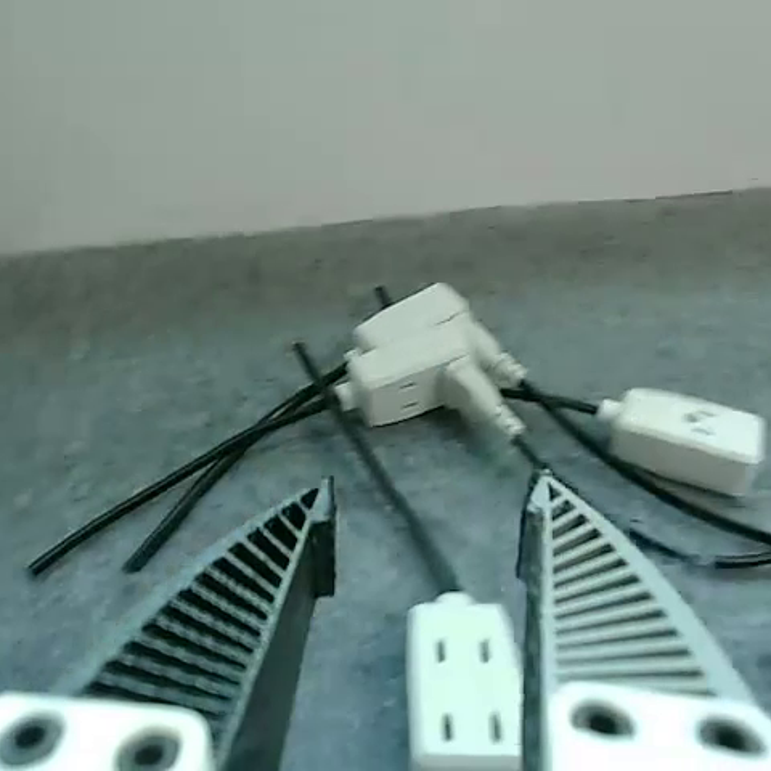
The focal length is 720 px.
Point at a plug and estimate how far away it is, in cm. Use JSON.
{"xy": [691, 440], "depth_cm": 29.7}
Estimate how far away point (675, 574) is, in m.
0.265
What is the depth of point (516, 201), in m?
0.526
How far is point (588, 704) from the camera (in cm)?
8.1
